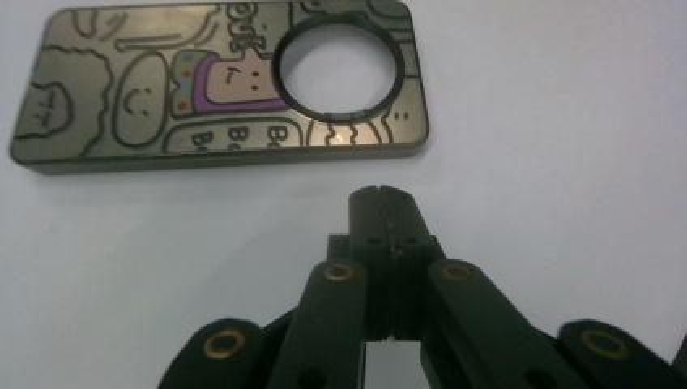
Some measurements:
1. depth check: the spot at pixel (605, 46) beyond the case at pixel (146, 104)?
yep
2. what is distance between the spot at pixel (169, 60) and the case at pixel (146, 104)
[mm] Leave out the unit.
22
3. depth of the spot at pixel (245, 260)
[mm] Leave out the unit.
136
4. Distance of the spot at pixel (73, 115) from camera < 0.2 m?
yep
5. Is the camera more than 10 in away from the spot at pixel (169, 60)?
nope
